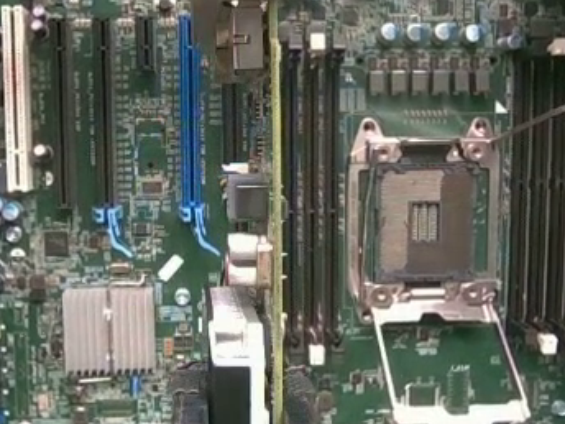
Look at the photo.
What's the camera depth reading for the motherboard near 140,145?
about 30.9 cm
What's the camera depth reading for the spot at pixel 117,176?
about 30.9 cm
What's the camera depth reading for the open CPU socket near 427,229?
about 33.4 cm
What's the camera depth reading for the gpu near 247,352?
about 12.9 cm
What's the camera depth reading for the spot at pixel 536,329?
about 33.8 cm
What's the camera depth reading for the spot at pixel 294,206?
about 32.1 cm
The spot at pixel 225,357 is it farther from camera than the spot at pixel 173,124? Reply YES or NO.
NO
